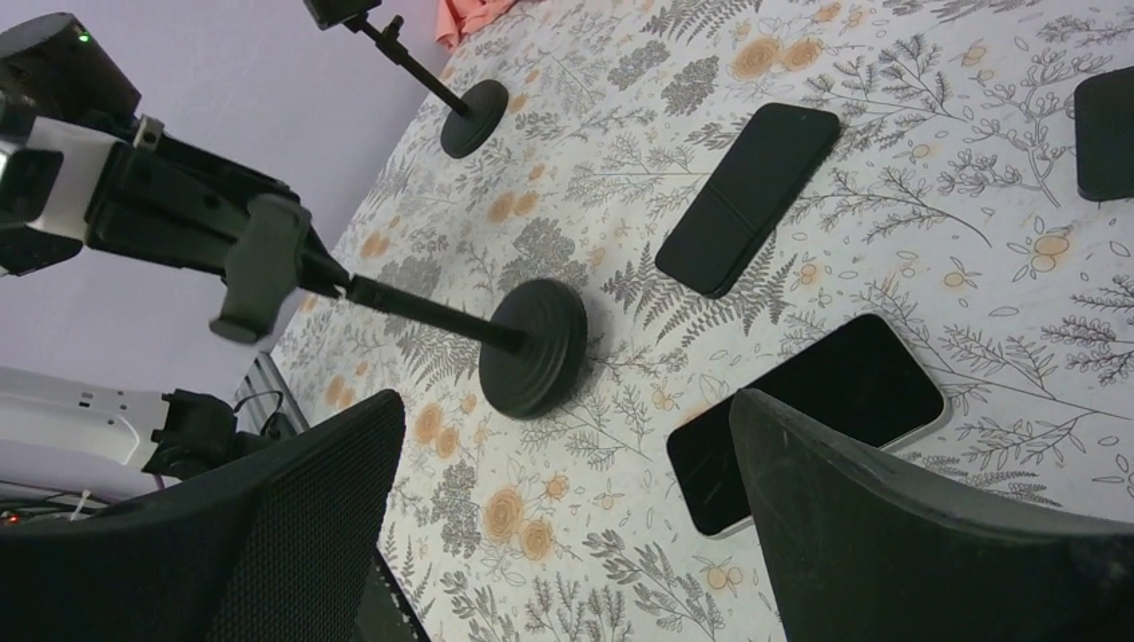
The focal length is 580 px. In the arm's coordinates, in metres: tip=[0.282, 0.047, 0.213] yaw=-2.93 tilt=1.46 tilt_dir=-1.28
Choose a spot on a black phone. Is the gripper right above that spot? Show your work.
Black phone: at (777, 153)
Spot straight below the gripper: (835, 536)
Gap right in the picture ≈ 0.025 m (measured in the arm's xy plane; from this camera angle, the point appears left of the landing spot)
Gap up in the picture ≈ 0.248 m
Picture right, in the arm's axes = (cos(yaw), sin(yaw)) = (cos(-2.93), sin(-2.93)) = (-0.978, -0.210)
Picture up, in the arm's axes = (-sin(yaw), cos(yaw)) = (0.210, -0.978)
Move = gap right × picture right + gap up × picture up = 0.025 × (-0.978, -0.210) + 0.248 × (0.210, -0.978) = (0.028, -0.248) m
Target = tip + move = (0.282, 0.047) + (0.028, -0.248) = (0.310, -0.201) m
Distance to move = √(0.028² + (-0.248)²) = 0.250 m
Lined up (within 0.02 m)? 0.250 ≥ 0.02, so no
